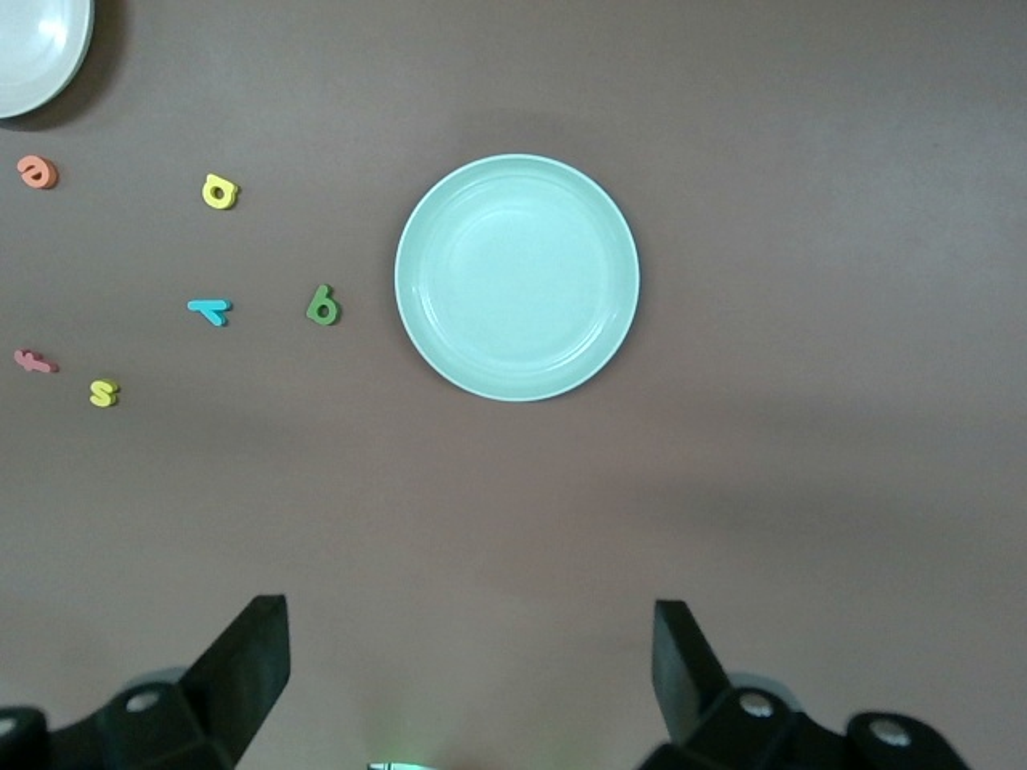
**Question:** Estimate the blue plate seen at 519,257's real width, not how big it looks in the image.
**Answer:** 0.197 metres

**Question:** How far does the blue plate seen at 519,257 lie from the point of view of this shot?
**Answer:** 0.519 metres

